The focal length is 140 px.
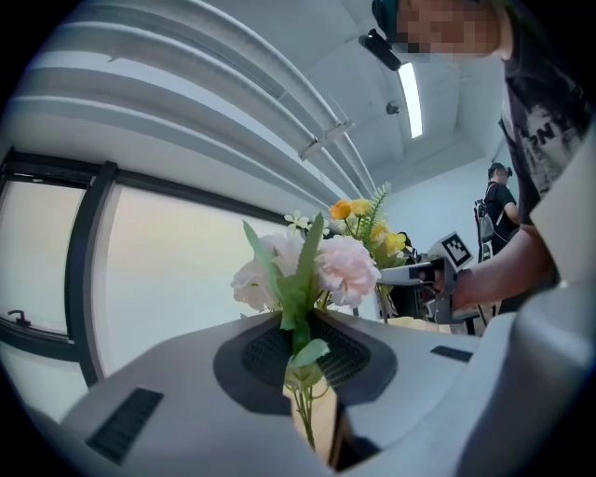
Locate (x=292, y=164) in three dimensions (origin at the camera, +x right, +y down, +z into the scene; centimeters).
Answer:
(-4.4, -55.8, 98.3)

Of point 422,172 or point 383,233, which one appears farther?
point 422,172

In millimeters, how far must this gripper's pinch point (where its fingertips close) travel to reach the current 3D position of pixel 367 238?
151

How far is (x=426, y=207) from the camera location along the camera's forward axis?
2146 mm

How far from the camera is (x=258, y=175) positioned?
2.552 ft

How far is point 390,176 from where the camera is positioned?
2589 millimetres

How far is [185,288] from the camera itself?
1.968 feet

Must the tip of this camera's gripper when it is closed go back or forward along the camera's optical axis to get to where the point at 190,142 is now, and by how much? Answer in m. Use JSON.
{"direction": "forward", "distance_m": 0.372}

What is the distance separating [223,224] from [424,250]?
10.142 ft

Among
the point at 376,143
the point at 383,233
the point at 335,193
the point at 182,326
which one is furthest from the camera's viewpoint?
the point at 376,143

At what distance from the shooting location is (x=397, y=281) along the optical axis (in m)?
0.187

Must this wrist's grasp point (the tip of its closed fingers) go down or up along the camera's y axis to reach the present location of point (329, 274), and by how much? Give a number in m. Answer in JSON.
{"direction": "up", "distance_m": 0.027}

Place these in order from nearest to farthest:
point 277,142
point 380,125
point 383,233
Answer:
point 383,233
point 277,142
point 380,125

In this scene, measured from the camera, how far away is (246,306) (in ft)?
2.719

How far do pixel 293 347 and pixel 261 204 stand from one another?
1.044 m

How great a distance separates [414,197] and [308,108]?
284.2 cm

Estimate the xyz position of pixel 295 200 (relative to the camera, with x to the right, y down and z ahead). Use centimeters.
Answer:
(-2.4, -29.5, 107.1)

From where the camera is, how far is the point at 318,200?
1.321 metres

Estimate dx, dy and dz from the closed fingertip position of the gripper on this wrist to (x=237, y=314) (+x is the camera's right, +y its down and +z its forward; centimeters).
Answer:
(-38.9, 41.6, 65.6)

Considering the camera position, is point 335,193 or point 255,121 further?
point 335,193

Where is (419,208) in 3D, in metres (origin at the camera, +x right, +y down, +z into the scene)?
(2.356, -0.592, 2.213)

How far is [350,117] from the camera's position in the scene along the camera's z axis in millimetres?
1620

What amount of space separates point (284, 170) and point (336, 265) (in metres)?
1.072

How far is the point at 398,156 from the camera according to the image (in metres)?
2.401

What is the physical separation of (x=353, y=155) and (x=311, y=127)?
0.405 m

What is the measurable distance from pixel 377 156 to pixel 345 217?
3137 millimetres
